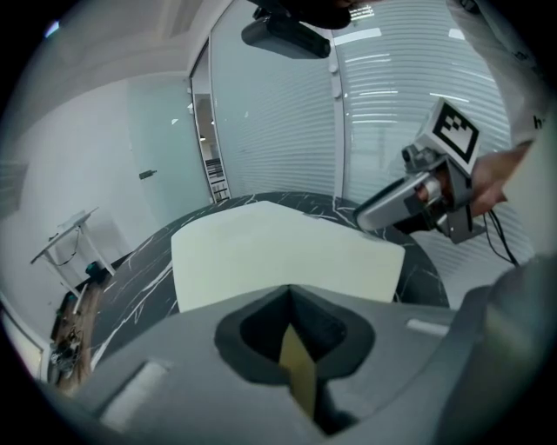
Prompt: What's the z-distance of pixel <336, 116> from the camera? Tell me briefly.
Response: Pixel <336, 116> appears at a camera distance of 372 mm.

Prompt: Pixel <319, 199> is how far from the camera? Tell me briefly.
Response: The depth of pixel <319, 199> is 494 mm.

Prompt: Depth estimate for pixel <392, 122>, please. Answer in a sentence.
Response: From the look of it, pixel <392, 122> is 279 mm from the camera.

Prompt: Is pixel <373, 167> nearer to the point the photo was taken from than pixel <405, 208>? Reply YES or NO.
Response: NO

Prompt: What's the camera depth reading for pixel <176, 214>? Tell me briefly.
Response: The range from the camera to pixel <176, 214> is 1538 mm.

Prompt: Tell me how far into the scene pixel <194, 112> sits, measured from the camera. Tell me briefly.
Response: Looking through the camera, pixel <194, 112> is about 1311 mm away.

